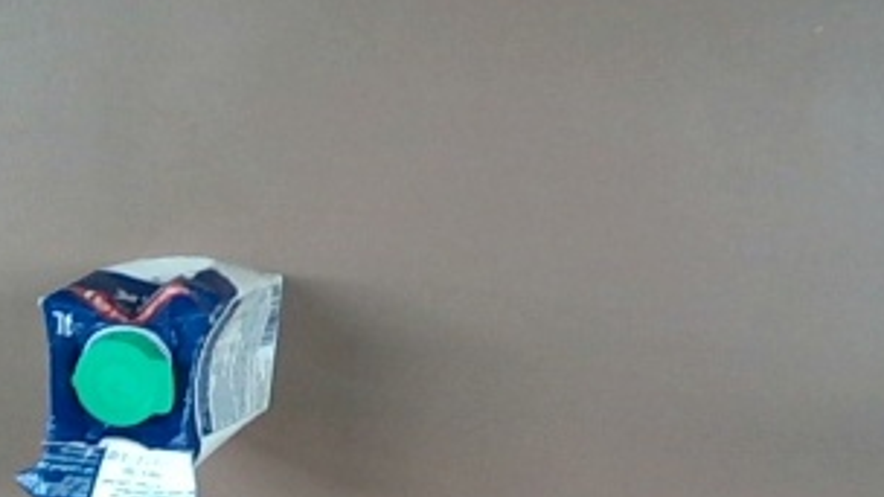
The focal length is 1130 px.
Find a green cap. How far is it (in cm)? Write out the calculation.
Pixel: (123, 370)
Opposite edges: (74, 376), (173, 376)
Size in the image = 173 - 74 = 99 px
True size ≈ 3.5 cm
Depth = focal length × true size / size in the image = 1130 × 3.5 / 99 = 39.9 cm
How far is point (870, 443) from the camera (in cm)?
59.6
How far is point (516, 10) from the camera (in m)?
0.56
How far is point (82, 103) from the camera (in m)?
0.56
